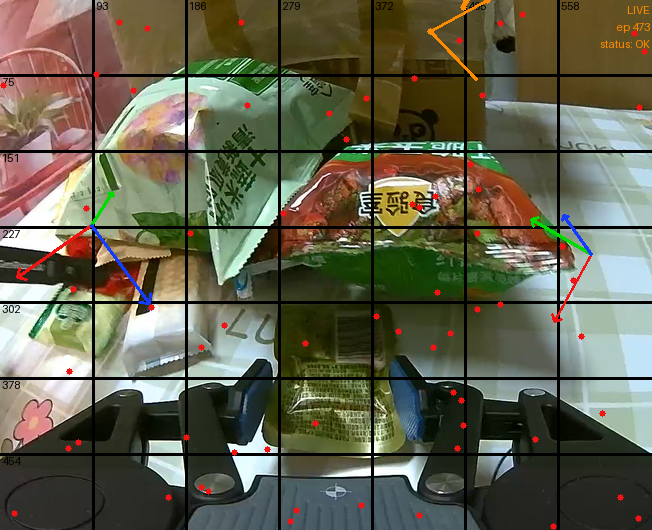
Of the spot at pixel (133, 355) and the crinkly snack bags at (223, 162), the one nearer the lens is the crinkly snack bags at (223, 162).
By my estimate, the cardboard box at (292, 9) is two hundred fifteen millimetres from the camera.
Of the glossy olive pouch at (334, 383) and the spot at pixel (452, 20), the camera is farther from the spot at pixel (452, 20).
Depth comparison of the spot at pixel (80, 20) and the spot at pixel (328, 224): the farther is the spot at pixel (80, 20).
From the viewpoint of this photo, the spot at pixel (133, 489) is fifty millimetres away.
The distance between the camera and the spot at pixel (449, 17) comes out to one hundred ninety-one millimetres.
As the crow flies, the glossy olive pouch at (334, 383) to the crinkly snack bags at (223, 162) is one hundred two millimetres.
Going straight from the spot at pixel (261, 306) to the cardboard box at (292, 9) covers one hundred ninety millimetres.
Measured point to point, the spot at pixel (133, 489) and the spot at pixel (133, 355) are one hundred sixty-three millimetres apart.
